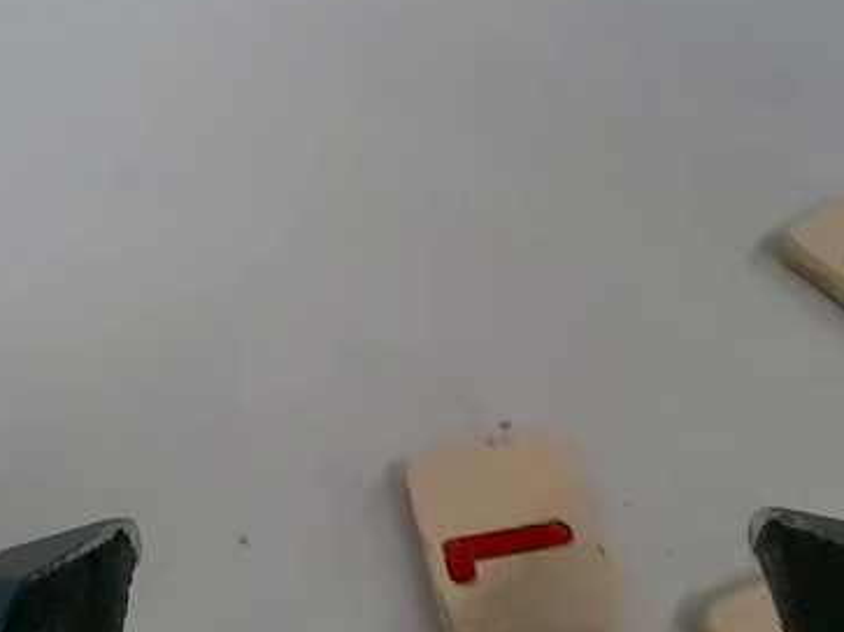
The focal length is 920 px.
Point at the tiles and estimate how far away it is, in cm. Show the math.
Position in the image: (508, 547)
Edge pixels: (429, 566), (598, 524)
Size in pixels = √((598 - 429)² + (566 - 524)²) = 174 px
Actual size ≈ 2.9 cm
Distance from the camera = focal length × actual size / size in pixels = 920 × 2.9 / 174 = 15.3 cm
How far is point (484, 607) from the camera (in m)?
0.140
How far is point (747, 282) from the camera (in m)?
0.183
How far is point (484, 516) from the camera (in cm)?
15.0
